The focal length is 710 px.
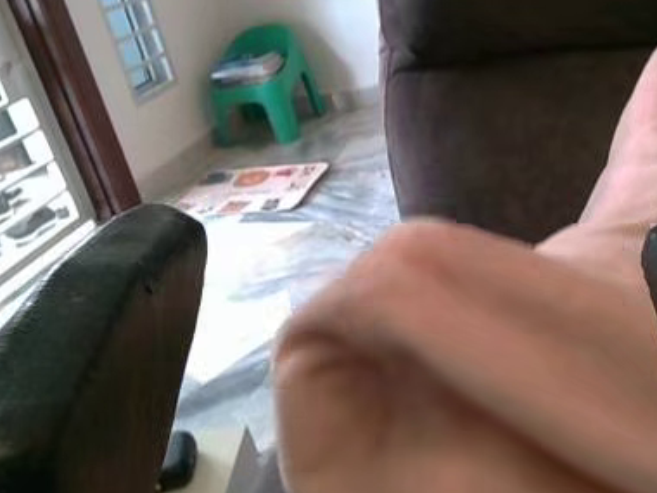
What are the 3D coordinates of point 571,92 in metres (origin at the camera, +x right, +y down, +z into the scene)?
(0.204, -0.130, 0.569)

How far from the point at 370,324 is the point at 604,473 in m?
0.06

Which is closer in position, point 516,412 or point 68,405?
point 68,405

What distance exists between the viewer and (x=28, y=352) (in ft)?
0.22

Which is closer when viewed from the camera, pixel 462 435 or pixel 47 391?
pixel 47 391

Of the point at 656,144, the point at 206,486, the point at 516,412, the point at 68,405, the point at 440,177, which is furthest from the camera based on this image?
the point at 206,486

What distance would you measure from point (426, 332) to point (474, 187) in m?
0.46

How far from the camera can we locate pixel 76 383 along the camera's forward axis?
0.06 m

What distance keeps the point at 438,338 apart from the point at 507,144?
0.46 meters

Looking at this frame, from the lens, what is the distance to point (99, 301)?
7.2 centimetres

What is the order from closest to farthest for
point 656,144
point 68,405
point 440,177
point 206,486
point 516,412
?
point 68,405 < point 516,412 < point 656,144 < point 440,177 < point 206,486

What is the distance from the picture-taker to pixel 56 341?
0.219ft

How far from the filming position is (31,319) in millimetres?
70

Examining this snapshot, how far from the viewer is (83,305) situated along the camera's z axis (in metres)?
0.07

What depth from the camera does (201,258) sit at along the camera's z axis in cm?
10.0

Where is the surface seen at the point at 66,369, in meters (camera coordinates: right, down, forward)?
(-0.023, 0.011, 0.064)

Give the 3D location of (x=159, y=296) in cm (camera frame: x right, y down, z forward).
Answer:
(-1.9, 0.6, 8.3)

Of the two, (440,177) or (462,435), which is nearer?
(462,435)

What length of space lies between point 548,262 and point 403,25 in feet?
1.63

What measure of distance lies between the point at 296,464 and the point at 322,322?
1.38 inches

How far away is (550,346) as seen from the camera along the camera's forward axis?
167 millimetres

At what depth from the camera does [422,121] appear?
0.64 meters
